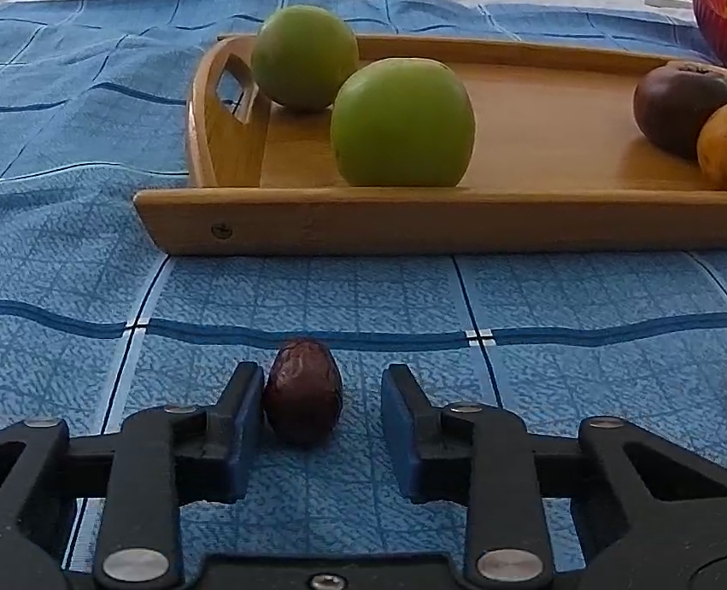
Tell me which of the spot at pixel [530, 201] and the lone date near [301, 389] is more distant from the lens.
The spot at pixel [530, 201]

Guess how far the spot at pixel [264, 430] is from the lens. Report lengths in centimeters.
Approx. 16.3cm

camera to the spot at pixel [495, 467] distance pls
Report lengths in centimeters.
Approx. 8.7cm

